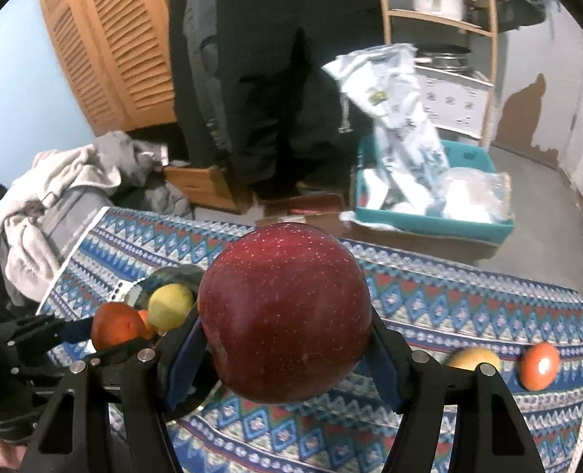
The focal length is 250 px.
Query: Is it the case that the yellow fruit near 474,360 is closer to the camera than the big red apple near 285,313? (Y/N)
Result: N
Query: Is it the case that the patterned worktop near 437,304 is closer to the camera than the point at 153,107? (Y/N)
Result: Y
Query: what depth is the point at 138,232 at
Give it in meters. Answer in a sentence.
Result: In camera coordinates, the point at 138,232 has a depth of 0.47 m.
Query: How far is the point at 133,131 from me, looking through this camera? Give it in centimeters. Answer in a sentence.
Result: Seen from the camera, the point at 133,131 lies at a depth of 84 cm.
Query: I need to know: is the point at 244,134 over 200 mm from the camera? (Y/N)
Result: Y
